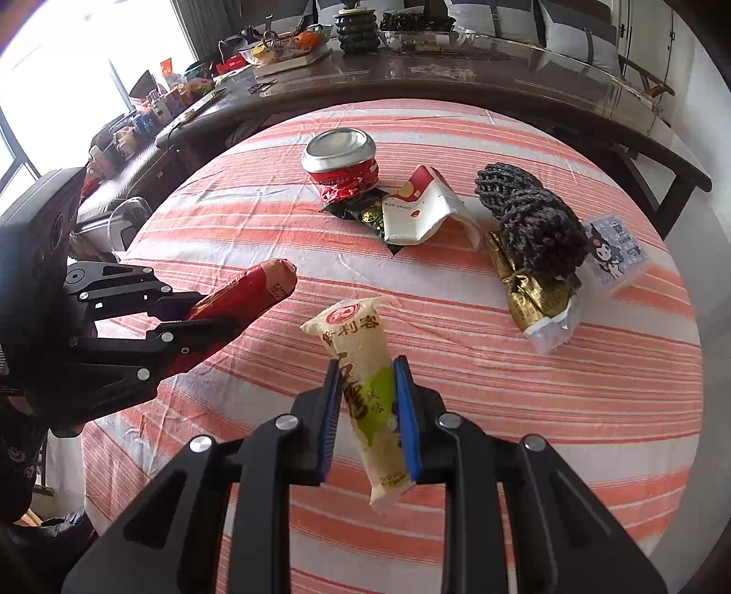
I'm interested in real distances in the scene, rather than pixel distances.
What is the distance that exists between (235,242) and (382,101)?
311 mm

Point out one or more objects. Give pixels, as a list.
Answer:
- small printed tissue pack (614, 246)

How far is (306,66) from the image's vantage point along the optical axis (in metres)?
0.476

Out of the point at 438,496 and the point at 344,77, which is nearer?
the point at 438,496

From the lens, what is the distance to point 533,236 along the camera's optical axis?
0.116 m

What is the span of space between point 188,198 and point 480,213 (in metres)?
0.344

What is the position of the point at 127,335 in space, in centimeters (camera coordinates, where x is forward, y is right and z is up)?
(20.6, -23.6, -3.3)

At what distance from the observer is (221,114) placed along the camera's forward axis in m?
0.409

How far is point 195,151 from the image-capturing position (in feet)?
1.770

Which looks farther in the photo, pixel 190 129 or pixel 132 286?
pixel 190 129

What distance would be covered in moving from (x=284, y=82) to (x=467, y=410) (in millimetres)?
618

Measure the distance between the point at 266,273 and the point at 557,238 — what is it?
15.7 cm

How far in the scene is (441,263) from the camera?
0.633ft

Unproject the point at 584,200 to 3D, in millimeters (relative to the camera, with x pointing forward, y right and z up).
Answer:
(207, 223, 103)

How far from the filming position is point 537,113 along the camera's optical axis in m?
0.299

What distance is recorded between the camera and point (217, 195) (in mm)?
284

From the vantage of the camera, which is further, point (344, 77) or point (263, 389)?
point (344, 77)

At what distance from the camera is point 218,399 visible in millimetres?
165
